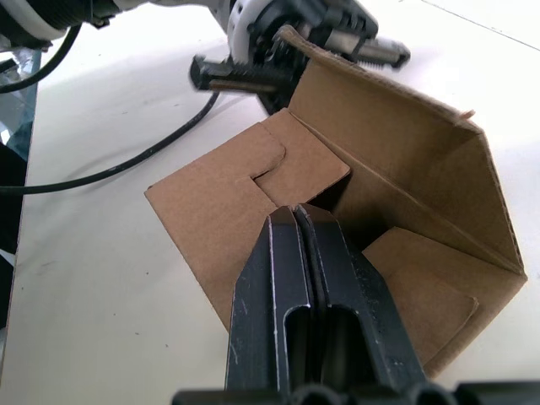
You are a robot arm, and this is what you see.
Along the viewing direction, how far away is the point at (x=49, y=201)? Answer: Approx. 22.0 centimeters.
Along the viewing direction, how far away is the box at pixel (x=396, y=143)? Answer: Approx. 8.9 centimeters.
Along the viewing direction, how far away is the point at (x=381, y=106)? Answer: Approx. 8.8 centimeters.
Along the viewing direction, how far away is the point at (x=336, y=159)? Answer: Approx. 11.9 centimeters.
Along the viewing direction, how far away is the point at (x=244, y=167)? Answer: Approx. 12.2 centimeters.
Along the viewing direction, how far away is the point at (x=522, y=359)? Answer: Approx. 10.7 centimeters.
